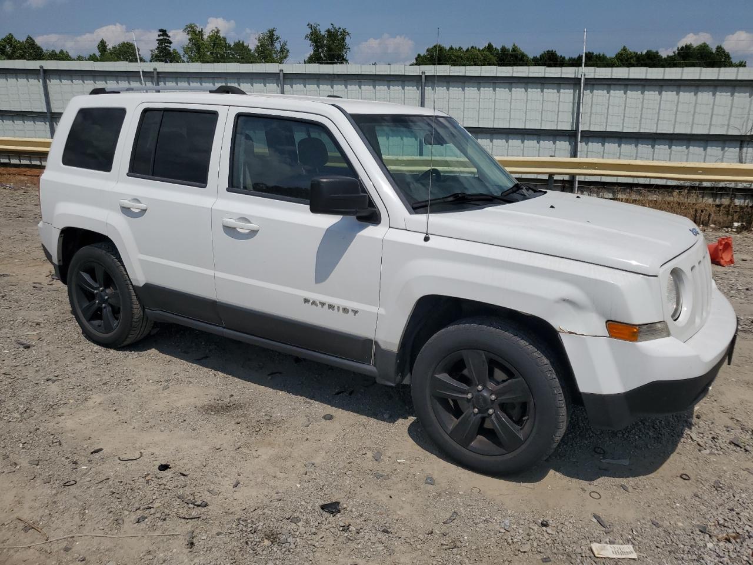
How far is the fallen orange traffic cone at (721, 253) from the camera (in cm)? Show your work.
Edge pixels: (722, 237), (722, 266)
Actual size ≈ 28.6 cm
Apparent size = 266 − 237 = 29 px
Focal length ≈ 630 px
Distance = focal length × actual size / apparent size = 630 × 28.6 / 29 = 621.3 cm
